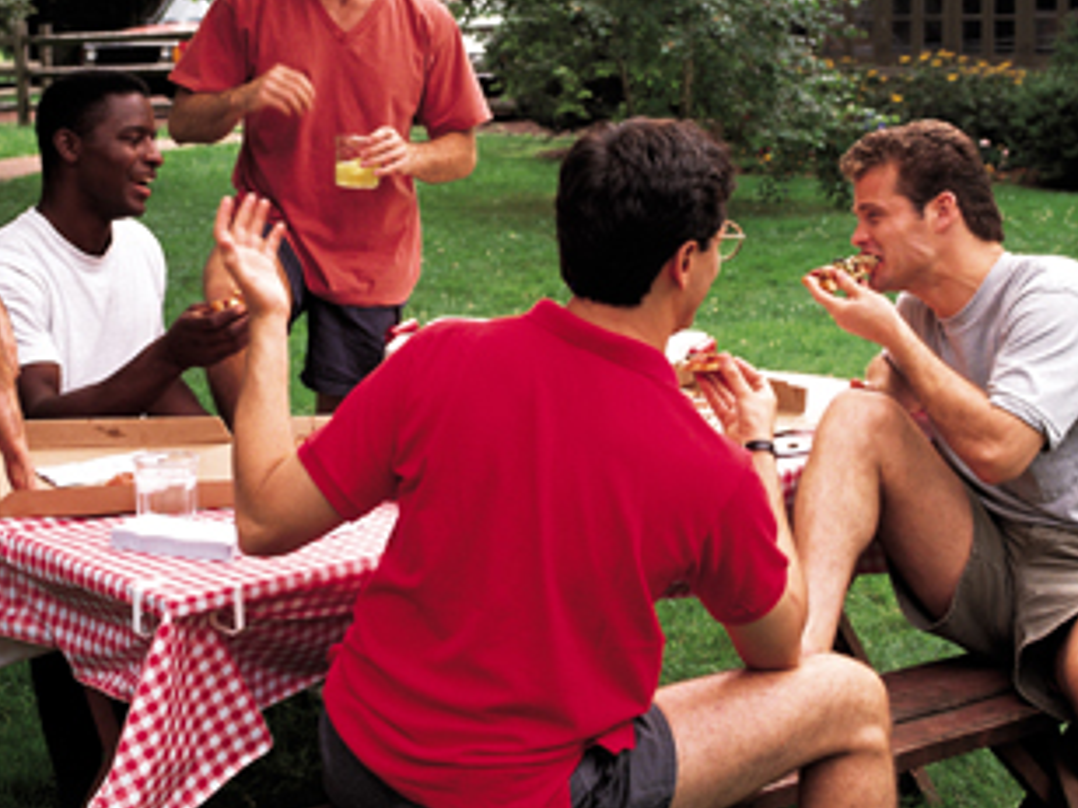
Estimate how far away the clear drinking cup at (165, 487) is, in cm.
271.1
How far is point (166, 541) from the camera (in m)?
2.553
